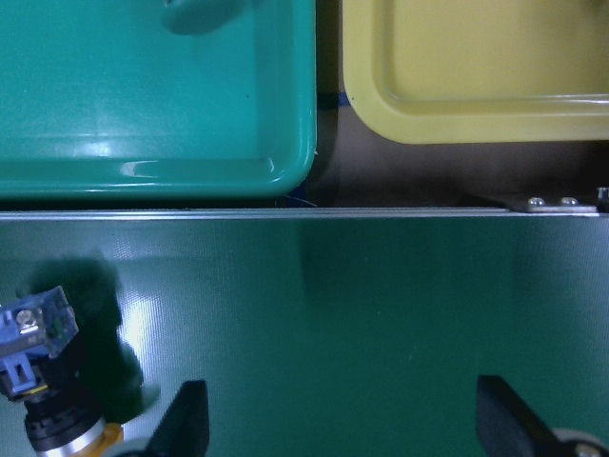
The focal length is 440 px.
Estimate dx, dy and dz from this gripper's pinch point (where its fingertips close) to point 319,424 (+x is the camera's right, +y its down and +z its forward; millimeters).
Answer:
(-6, 35, 49)

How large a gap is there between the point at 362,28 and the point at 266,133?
0.07 meters

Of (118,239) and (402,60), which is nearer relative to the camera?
(118,239)

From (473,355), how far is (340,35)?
6.97 inches

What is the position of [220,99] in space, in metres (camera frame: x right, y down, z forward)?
(-0.048, -0.072, 0.247)

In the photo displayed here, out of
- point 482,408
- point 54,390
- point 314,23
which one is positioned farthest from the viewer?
point 314,23

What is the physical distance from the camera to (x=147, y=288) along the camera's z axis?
199mm

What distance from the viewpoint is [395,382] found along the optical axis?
205 millimetres

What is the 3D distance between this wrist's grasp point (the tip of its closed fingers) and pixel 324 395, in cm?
5.1

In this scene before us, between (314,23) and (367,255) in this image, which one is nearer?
(367,255)

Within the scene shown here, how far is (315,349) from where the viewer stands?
0.666 feet

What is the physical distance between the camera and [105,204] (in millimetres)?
240

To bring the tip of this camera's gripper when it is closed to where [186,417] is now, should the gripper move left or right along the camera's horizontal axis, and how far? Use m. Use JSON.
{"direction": "left", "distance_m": 0.045}

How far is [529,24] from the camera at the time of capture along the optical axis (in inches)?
9.40

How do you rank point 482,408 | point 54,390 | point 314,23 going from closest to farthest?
point 482,408, point 54,390, point 314,23

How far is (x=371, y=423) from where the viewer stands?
0.685 ft

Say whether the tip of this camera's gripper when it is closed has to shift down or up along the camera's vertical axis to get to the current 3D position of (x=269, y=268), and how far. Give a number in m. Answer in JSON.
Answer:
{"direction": "up", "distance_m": 0.040}

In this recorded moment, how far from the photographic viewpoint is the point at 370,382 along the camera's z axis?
8.09 inches

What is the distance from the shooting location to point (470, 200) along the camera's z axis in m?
0.25

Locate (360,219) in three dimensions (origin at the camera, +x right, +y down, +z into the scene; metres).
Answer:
(0.023, -0.004, 0.192)

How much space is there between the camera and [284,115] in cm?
23.9

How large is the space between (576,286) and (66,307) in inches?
8.93

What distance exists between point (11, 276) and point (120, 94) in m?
0.11

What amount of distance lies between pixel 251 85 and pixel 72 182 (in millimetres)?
110

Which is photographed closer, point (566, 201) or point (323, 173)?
point (566, 201)

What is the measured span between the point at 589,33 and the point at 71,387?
313 millimetres

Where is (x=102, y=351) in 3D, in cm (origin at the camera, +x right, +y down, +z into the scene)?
(-9.5, 5.7, 20.5)
